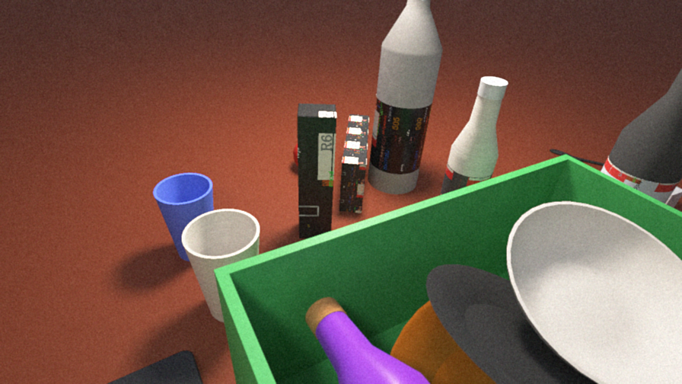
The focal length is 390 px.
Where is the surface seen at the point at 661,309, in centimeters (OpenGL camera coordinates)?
(27.0, -9.9, -32.4)

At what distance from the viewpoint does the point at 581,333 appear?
31.1cm

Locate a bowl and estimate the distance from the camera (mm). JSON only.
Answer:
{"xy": [599, 292], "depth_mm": 337}

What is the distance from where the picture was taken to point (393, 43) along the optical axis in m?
0.54

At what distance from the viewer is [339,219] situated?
23.42 inches

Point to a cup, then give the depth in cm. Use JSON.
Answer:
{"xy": [219, 241], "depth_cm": 43.5}

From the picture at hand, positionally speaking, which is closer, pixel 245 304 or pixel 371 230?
pixel 245 304

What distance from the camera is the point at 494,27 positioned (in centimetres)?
184.8

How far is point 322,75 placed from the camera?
1.15 meters

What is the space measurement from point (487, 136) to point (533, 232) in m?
0.16

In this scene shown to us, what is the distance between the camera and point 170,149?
742 millimetres

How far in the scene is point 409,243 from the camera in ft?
1.19

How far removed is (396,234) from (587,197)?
23.8cm

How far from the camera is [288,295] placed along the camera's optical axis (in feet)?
1.03

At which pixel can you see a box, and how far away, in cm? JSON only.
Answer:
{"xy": [316, 168], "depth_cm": 48.6}

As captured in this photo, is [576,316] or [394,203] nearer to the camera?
[576,316]

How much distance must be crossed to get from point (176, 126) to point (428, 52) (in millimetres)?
558

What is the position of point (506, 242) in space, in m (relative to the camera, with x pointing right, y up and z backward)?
(0.201, -0.061, -0.468)

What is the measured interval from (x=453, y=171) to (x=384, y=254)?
209 mm

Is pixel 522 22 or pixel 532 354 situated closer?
pixel 532 354
